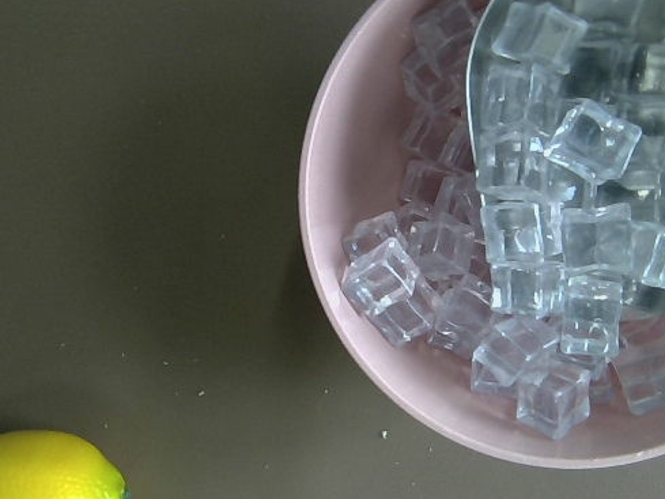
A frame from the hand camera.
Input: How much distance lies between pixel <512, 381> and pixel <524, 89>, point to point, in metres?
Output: 0.115 m
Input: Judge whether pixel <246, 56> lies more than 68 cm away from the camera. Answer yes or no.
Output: no
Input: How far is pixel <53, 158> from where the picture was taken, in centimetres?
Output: 33.6 cm
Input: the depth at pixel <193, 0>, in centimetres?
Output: 33.1 cm
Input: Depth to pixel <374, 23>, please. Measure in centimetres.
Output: 23.2 cm
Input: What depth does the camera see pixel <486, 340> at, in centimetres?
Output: 25.7 cm
